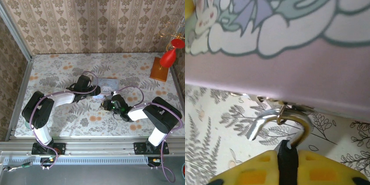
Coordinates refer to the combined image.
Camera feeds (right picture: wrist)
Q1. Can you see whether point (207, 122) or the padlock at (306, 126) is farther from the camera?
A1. That's point (207, 122).

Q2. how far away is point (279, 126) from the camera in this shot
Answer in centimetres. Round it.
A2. Roughly 12 cm.

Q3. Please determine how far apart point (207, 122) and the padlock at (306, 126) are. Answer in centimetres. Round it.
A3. Roughly 13 cm.

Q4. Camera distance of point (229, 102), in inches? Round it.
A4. Its depth is about 6 in.

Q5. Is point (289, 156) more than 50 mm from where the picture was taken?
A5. yes

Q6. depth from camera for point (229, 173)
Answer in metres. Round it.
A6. I'd say 0.07 m.

